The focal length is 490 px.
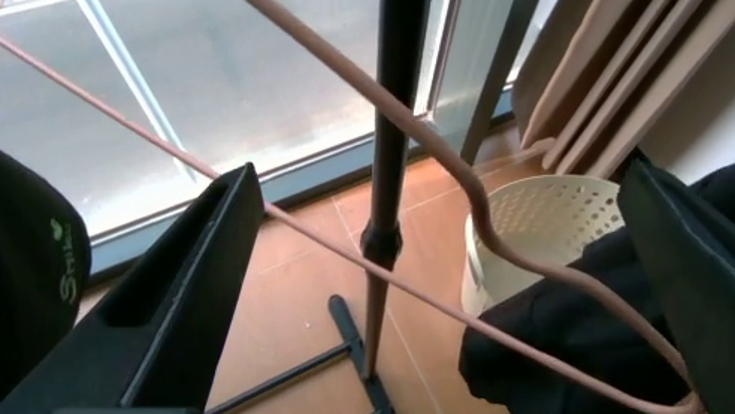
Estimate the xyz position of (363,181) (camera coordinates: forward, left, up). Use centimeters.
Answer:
(139.7, 0.9, 7.3)

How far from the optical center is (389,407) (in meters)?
1.064

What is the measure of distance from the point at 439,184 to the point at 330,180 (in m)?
0.315

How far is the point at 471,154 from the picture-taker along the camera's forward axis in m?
1.410

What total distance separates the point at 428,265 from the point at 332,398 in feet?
1.313

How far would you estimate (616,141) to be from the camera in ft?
3.805

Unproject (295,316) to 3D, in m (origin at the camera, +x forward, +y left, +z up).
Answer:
(1.186, 0.171, -0.261)

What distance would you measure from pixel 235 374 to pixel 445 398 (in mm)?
476

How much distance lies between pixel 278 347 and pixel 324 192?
0.434m

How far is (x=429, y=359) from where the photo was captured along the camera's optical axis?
1135 mm

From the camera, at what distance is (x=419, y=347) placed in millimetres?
1149

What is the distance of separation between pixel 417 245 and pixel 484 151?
392 mm

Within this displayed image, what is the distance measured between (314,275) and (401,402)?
371mm

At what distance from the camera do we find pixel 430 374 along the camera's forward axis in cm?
111.7

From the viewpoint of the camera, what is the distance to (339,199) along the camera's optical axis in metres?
1.361

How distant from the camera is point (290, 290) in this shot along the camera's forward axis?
4.002ft

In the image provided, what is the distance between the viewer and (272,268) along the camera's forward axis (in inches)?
49.25

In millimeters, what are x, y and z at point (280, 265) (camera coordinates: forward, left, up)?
(1256, 219, -147)
